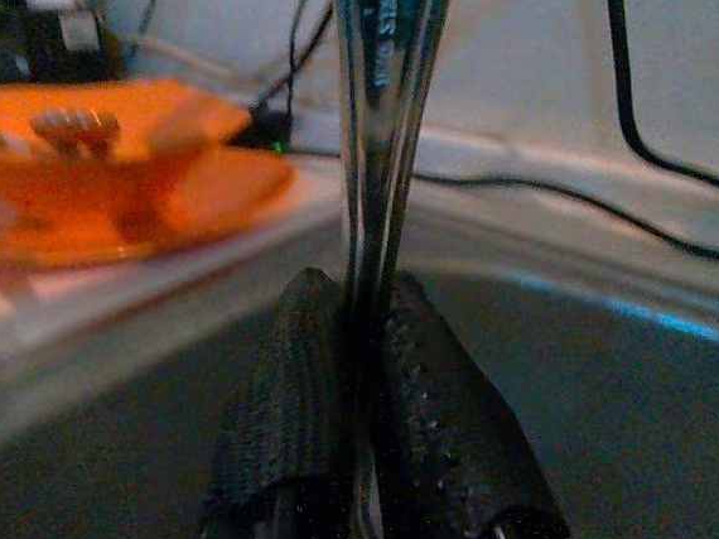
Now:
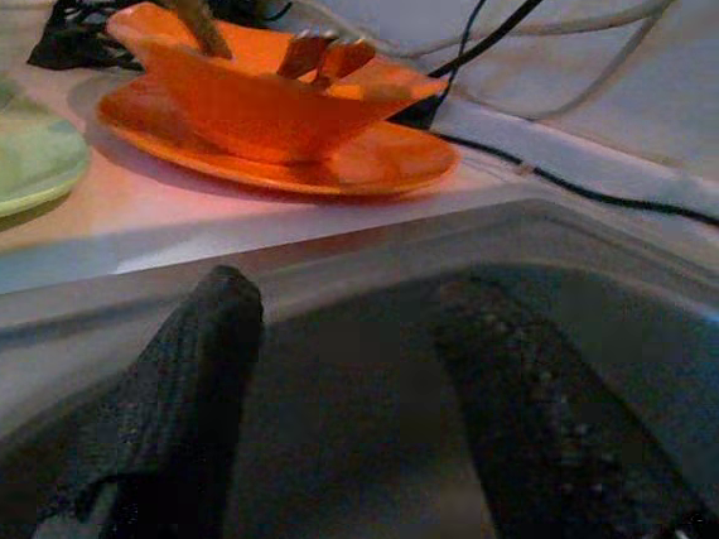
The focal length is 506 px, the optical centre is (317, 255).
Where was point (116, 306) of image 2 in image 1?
out of view
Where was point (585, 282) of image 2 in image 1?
[417, 274]
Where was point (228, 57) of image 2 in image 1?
[1, 146]
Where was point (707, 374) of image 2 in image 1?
[537, 335]
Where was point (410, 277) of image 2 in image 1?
[230, 317]
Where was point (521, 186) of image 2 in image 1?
hidden
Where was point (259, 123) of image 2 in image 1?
[66, 195]
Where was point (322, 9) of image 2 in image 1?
[162, 44]
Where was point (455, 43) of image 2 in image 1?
[285, 61]
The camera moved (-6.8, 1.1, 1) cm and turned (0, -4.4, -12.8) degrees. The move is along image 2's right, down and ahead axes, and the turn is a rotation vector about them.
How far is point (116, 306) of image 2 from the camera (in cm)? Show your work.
Same point in image 1: out of view, so can't triangulate
Depth: about 15.6 cm
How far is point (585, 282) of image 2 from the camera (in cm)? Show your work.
Same point in image 1: (417, 274)
Lens distortion: small
Without the rotation = (417, 274) rotated by (0, 4.4, 12.8) degrees = (451, 301)
Parallax in x = 451 - 585 = -134 px
Pixels from centre = 451 - 317 = 134 px
Depth = (focal length * move right - pixels from centre * move ahead) / parallax = (506 * (-6.8) - 134 * 1) / (-134) = (-3440.8 - 134) / (-134) = -3574.8 / (-134) = 26.7 cm
